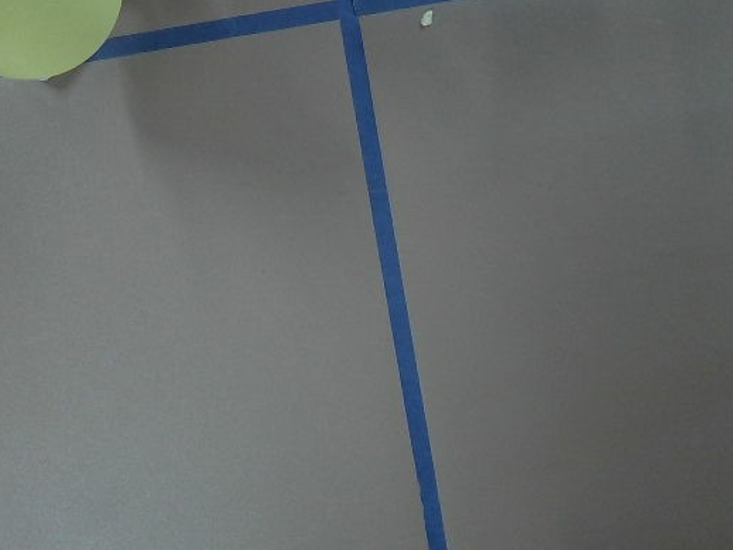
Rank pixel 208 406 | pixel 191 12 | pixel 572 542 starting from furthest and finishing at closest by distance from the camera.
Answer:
pixel 572 542
pixel 208 406
pixel 191 12

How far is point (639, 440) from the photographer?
1.180 feet

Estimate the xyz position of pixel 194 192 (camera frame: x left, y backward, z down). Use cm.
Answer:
(8.7, -32.9, -4.2)

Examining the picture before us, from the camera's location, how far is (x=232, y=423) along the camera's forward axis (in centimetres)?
34.3

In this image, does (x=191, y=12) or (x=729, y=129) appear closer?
(x=191, y=12)

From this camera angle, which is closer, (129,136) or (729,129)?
(129,136)

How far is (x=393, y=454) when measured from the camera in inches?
13.81

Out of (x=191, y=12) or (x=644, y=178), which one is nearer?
(x=191, y=12)

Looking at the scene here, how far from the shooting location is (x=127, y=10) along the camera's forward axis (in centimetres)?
31.8

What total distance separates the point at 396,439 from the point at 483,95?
184mm

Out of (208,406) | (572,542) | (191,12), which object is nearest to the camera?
(191,12)

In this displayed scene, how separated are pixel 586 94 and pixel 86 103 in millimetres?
253

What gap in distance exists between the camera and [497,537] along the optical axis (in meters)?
0.360

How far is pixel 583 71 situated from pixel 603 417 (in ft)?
0.596

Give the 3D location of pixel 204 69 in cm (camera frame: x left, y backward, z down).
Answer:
(8.1, -32.3, -10.2)

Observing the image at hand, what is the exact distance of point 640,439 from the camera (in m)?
0.360

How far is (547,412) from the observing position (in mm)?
354

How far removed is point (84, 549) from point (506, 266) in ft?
0.876

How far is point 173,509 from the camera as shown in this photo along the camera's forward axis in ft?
1.133

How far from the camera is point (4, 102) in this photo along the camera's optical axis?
318 millimetres

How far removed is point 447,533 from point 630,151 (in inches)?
8.78

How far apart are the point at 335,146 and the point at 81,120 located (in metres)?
0.128

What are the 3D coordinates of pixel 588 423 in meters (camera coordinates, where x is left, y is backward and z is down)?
(-0.118, -0.357, 0.079)
